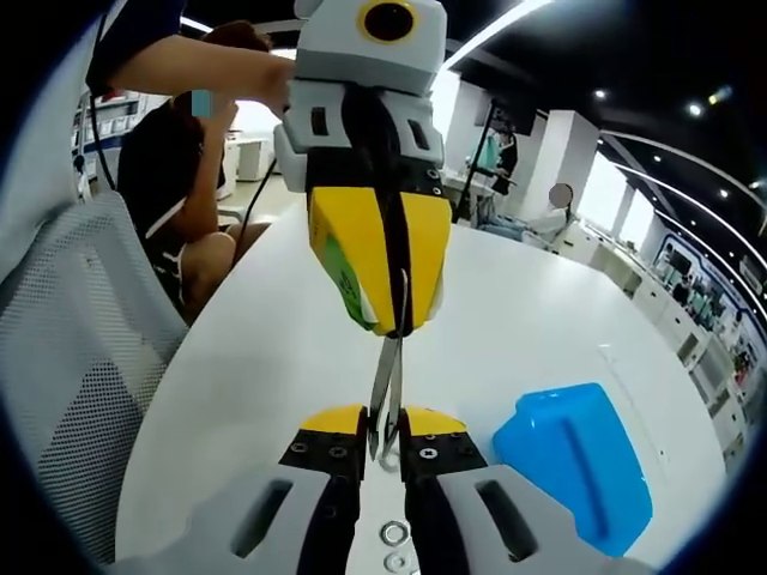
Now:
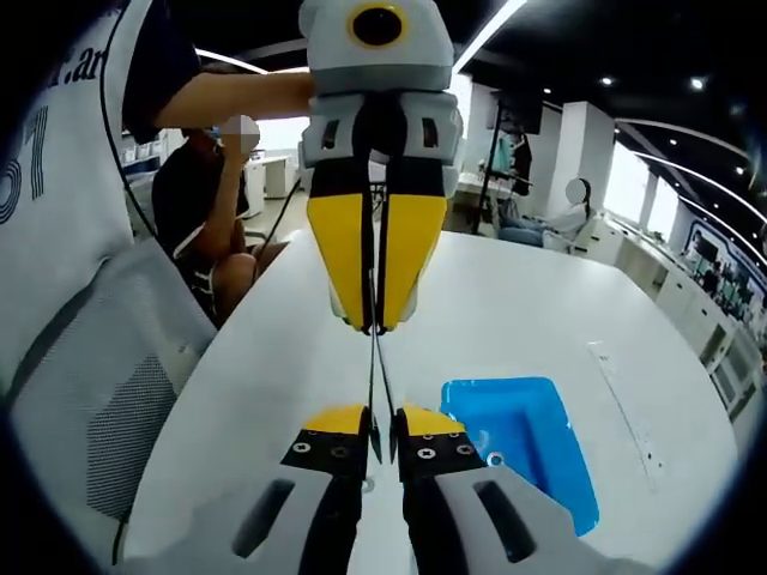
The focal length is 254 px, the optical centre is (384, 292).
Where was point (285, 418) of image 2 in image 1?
hidden
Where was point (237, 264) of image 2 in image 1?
[213, 245]
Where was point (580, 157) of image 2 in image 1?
[561, 163]
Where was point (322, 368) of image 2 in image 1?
[344, 383]
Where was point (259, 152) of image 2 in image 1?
[235, 133]
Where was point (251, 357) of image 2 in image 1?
[240, 368]
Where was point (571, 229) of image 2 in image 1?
[549, 231]
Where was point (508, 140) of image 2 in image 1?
[497, 139]
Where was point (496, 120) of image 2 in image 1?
[488, 117]
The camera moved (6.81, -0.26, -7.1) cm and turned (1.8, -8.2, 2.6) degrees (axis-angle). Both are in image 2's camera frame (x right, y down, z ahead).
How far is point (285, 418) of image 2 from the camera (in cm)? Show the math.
Same point in image 1: hidden, so can't triangulate
Depth by eye ≈ 20.9 cm
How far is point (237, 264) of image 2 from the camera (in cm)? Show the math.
Same point in image 1: (213, 245)
Lens distortion: too large to triangulate
Depth by eye ≈ 56.9 cm
